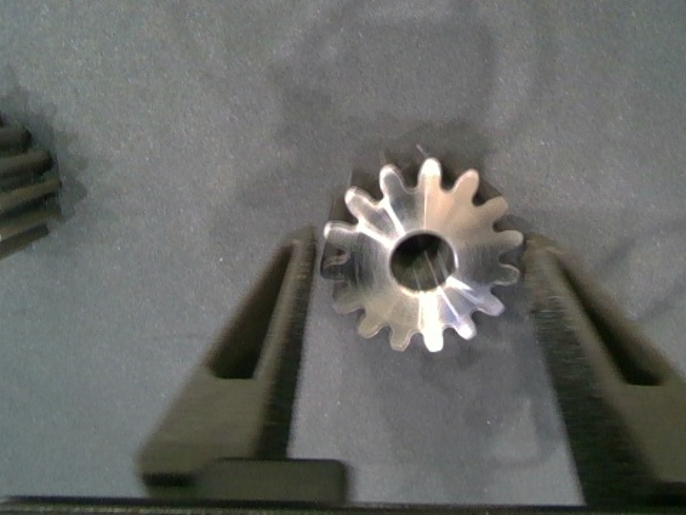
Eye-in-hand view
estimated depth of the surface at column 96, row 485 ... 18.2 cm
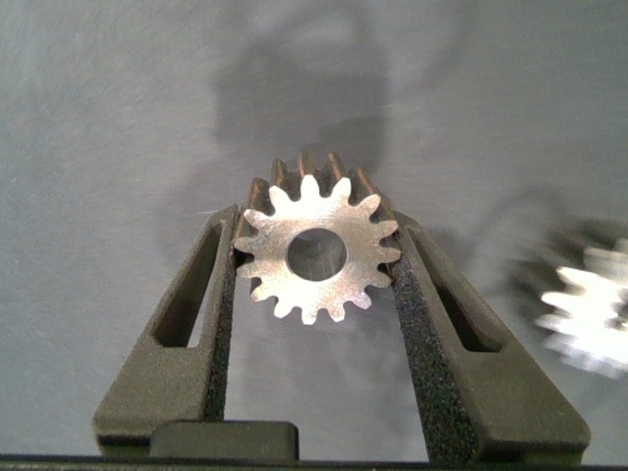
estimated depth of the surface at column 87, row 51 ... 14.0 cm
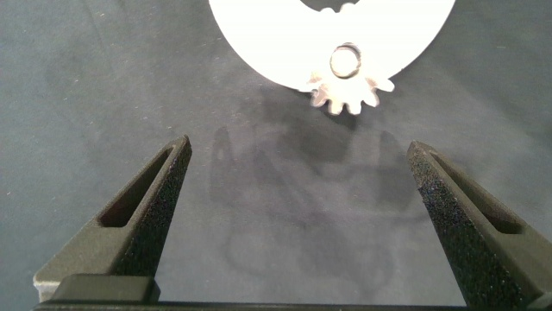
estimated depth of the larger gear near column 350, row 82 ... 14.0 cm
